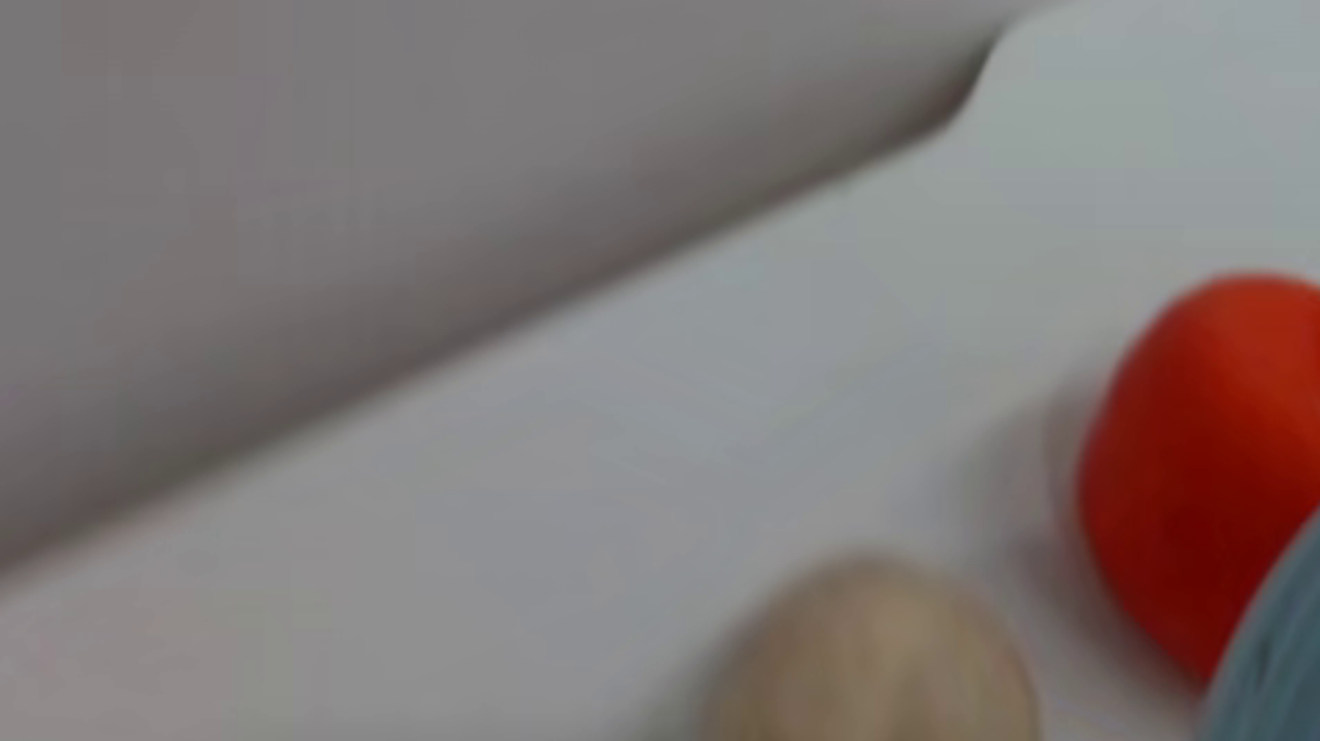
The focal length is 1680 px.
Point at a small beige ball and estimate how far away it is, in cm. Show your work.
Location: (875, 695)
Edge pixels: (712, 671), (1030, 671)
Apparent size = 1030 - 712 = 318 px
True size ≈ 5.6 cm
Distance = focal length × true size / apparent size = 1680 × 5.6 / 318 = 29.6 cm
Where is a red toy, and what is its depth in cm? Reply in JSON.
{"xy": [1246, 457], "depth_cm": 31.4}
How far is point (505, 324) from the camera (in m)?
0.415
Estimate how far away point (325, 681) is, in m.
0.325
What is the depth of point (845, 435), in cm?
37.5
